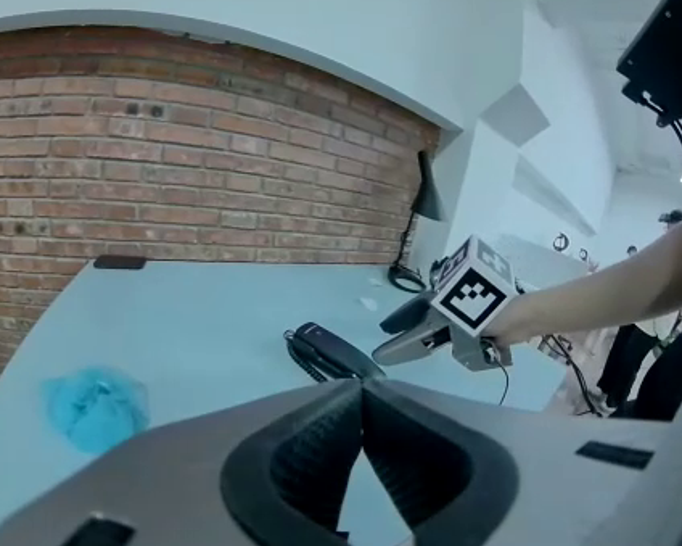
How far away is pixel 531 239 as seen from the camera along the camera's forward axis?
183.4 centimetres

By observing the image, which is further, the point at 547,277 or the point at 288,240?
the point at 547,277

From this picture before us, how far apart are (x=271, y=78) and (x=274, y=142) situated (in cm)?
20.7

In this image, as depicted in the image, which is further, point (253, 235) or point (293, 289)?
point (253, 235)

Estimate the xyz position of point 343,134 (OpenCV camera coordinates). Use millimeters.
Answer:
(4, -495, 790)

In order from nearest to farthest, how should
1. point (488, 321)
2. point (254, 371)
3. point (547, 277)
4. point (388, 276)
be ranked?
1. point (488, 321)
2. point (254, 371)
3. point (388, 276)
4. point (547, 277)

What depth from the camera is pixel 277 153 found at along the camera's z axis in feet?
2.377

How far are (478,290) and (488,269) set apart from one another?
24 millimetres

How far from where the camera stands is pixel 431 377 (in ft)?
1.535

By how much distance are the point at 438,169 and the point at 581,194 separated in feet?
7.638

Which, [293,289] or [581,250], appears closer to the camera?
[293,289]

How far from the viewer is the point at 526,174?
131.2 centimetres

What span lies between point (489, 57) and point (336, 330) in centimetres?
117.7

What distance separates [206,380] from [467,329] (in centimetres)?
39.1

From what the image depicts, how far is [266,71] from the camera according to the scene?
1.952 feet

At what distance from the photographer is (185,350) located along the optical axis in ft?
1.326

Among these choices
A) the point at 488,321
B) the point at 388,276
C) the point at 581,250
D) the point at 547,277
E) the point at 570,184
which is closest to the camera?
the point at 488,321

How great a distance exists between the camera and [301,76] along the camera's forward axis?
644 mm

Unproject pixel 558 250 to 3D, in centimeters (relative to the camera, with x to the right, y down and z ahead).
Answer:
(212.3, -18.9, 185.2)

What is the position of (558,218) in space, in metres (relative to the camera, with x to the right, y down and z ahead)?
(2.390, -0.570, 2.045)

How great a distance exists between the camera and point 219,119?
0.607 m

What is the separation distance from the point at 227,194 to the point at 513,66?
114.1 centimetres

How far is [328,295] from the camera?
73.1cm
